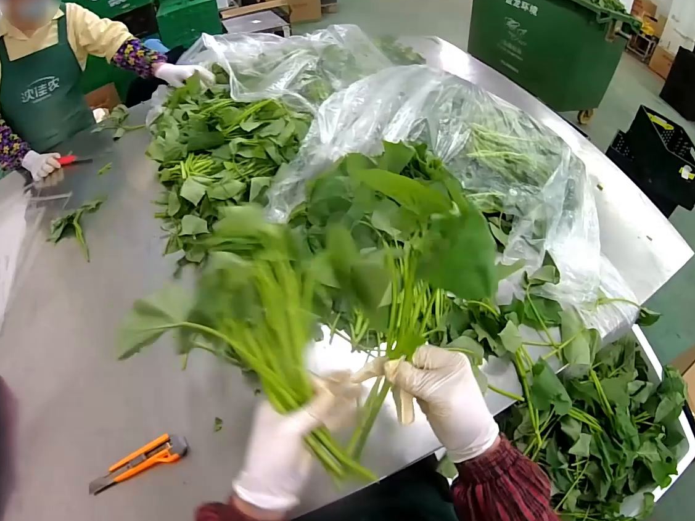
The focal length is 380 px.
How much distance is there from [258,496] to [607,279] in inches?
28.84

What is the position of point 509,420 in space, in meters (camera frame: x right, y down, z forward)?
(0.314, 0.304, 0.637)

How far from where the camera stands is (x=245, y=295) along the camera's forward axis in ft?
1.15

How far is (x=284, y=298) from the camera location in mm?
346

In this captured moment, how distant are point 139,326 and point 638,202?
1.13m

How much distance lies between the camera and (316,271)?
373 millimetres

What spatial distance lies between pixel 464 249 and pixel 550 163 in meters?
0.60

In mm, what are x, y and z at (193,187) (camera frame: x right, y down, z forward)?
(-275, -135, 633)

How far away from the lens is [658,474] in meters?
0.49

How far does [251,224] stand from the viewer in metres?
0.38

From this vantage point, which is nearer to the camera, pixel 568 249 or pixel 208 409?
pixel 208 409

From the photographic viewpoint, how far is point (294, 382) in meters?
0.34

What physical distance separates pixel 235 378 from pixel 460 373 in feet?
1.18

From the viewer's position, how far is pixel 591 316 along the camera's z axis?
23.51 inches

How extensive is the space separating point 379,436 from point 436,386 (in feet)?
0.73

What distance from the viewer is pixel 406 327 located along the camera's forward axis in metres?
0.30

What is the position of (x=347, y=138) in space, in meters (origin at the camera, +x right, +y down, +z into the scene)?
(-0.001, -0.242, 0.722)

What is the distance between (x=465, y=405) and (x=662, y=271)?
76.4 centimetres

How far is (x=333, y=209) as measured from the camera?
2.116ft
